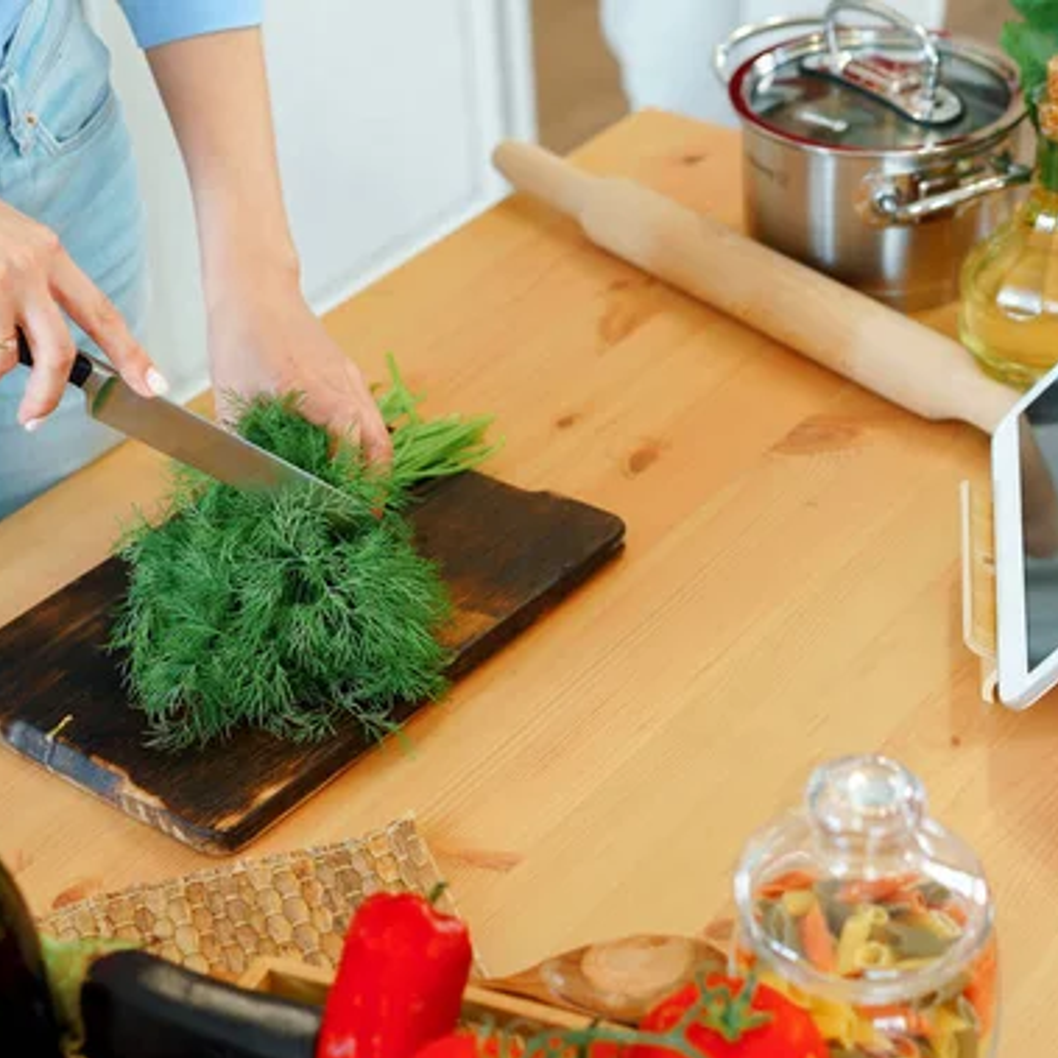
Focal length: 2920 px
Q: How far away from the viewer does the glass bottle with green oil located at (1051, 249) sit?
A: About 1.58 metres from the camera.
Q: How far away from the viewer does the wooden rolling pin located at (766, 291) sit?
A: About 1.69 metres from the camera.
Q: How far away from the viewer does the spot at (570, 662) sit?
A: About 1.47 metres from the camera.
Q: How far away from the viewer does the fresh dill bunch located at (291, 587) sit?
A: About 1.42 metres from the camera.
